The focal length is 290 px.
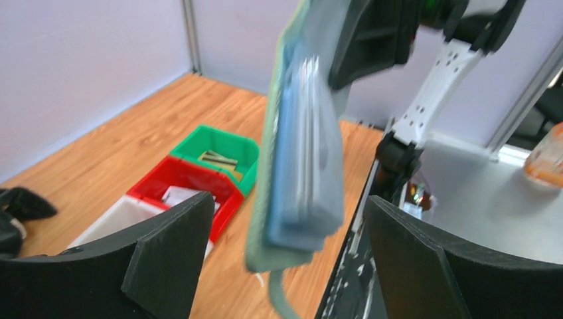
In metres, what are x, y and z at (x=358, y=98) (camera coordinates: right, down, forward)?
(0.228, -0.203, 0.905)

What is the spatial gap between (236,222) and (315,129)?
506mm

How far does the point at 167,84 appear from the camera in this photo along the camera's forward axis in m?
0.964

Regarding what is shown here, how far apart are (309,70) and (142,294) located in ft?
0.299

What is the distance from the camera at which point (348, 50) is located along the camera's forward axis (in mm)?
156

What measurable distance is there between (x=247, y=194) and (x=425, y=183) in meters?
0.433

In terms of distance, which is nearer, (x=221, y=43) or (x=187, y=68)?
(x=221, y=43)

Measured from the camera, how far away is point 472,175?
731 millimetres

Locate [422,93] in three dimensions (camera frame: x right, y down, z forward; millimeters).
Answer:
(252, -128, 528)

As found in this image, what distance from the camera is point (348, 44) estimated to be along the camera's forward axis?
15.5cm

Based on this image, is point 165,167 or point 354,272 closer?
point 354,272

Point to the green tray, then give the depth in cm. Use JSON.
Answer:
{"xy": [218, 153], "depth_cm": 70.6}

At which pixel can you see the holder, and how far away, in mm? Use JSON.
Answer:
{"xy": [298, 153], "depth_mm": 98}

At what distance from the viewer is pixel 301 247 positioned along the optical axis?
0.109 m

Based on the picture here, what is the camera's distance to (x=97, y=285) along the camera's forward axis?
0.203ft

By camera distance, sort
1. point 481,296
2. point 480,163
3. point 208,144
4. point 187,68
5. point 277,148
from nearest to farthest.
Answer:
point 481,296 → point 277,148 → point 208,144 → point 480,163 → point 187,68

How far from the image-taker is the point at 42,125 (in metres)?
0.657

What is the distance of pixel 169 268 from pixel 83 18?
81.2cm

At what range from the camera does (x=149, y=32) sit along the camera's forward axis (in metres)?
0.848
